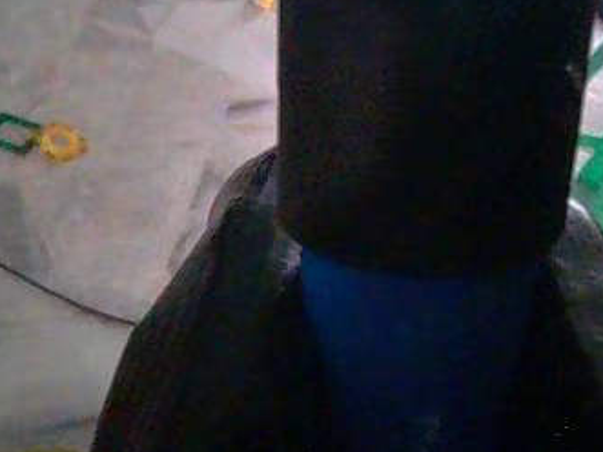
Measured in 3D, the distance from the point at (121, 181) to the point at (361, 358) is 1132 millimetres.
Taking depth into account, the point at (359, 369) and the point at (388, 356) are 3 millimetres apart.
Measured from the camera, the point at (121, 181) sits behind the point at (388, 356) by 1094 millimetres.
